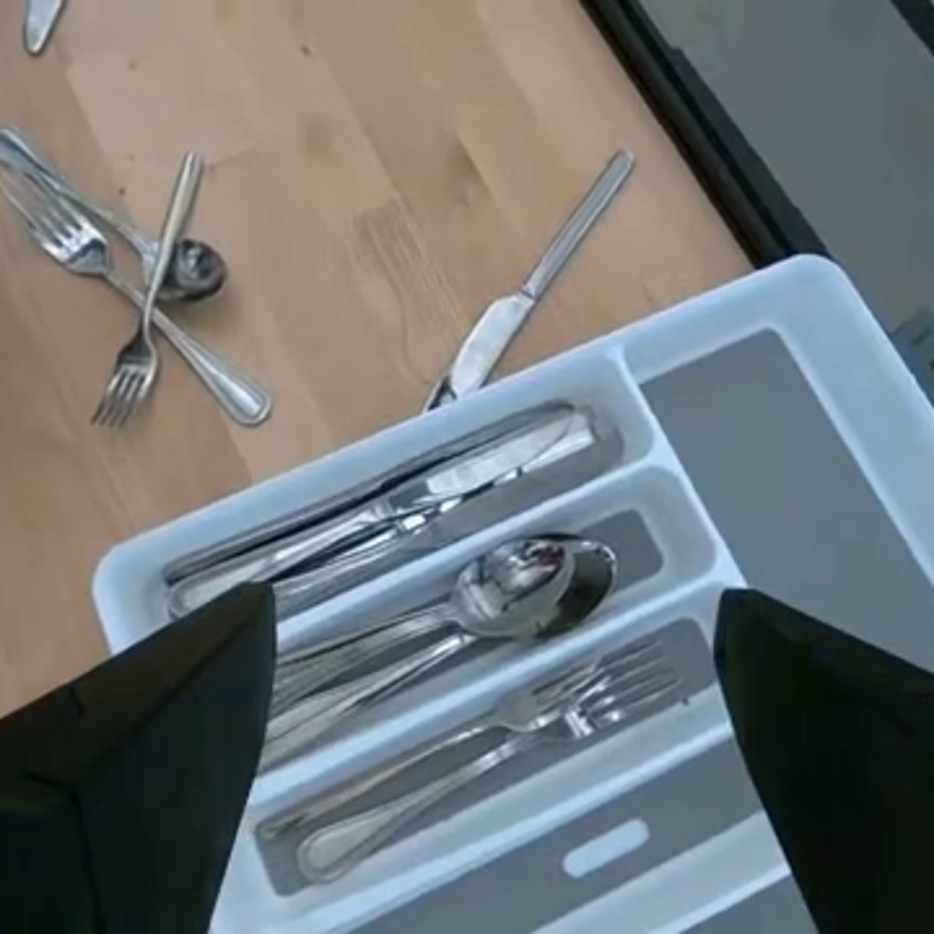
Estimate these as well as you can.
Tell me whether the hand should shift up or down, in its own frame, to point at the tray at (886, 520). down
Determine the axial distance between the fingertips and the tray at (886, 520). 28.8 centimeters
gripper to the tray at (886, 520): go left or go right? right
